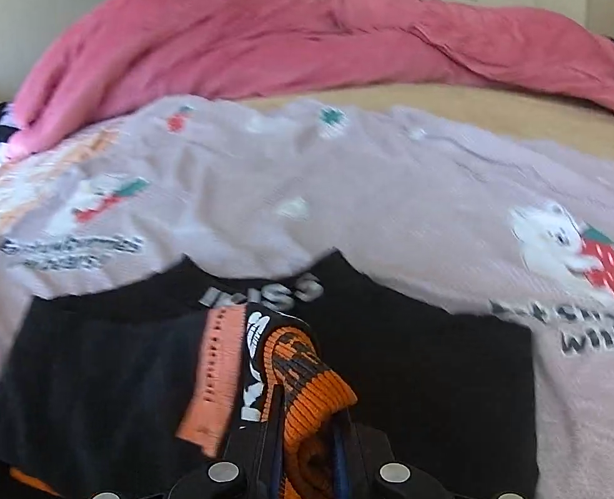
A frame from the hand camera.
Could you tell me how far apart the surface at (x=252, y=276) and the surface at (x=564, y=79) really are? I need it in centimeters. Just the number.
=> 91.3
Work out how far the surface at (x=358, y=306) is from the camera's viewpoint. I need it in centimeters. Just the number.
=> 26.8
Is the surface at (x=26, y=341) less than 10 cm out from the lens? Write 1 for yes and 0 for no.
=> 0
